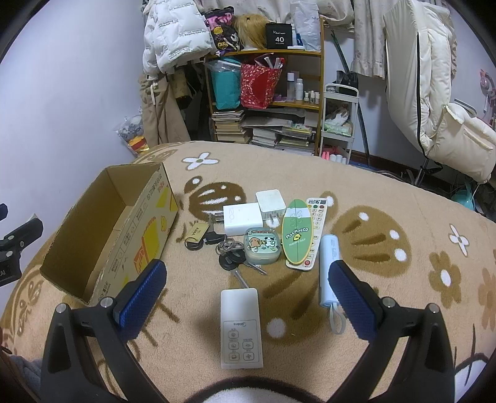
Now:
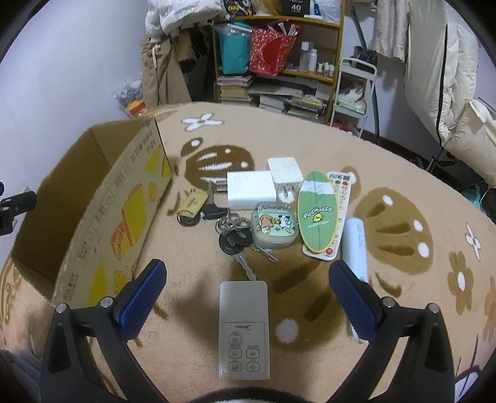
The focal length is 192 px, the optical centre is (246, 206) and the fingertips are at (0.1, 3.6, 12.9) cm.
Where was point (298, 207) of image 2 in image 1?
[282, 230]
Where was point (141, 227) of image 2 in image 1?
[155, 251]
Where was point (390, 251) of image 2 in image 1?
[365, 259]
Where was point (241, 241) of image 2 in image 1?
[236, 259]
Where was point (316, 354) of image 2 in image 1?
[302, 347]
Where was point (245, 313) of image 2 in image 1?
[240, 313]
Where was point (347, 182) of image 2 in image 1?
[323, 205]
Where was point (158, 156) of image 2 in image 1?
[166, 194]
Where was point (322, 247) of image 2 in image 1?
[299, 260]
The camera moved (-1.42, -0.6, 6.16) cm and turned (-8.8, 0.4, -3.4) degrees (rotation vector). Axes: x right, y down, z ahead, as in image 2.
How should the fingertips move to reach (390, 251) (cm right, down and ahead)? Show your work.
Same point in image 1: (365, 259)
Lens distortion: too large to triangulate
Estimated depth ≈ 20.1 cm
Right of the camera ≈ 19.6 cm
Down from the camera ≈ 6.1 cm
Offset = (right, down, depth) - fingertips = (19.6, 6.1, 20.1) - (0.1, 3.6, 12.9) = (19.5, 2.5, 7.2) cm
Is that point where the fingertips would close? no
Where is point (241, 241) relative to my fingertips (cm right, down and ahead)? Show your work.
Same point in image 1: (236, 259)
Lens distortion: too large to triangulate
Estimated depth ≈ 21.9 cm
Right of the camera = (x - centre x) * depth / focal length = (241 - 246) * 21.9 / 192 = -0.6 cm
Down from the camera = (y - centre y) * depth / focal length = (241 - 206) * 21.9 / 192 = 4.0 cm
Offset = (right, down, depth) - fingertips = (-0.6, 4.0, 21.9) - (0.1, 3.6, 12.9) = (-0.7, 0.4, 9.0) cm
Is that point where the fingertips would close? no
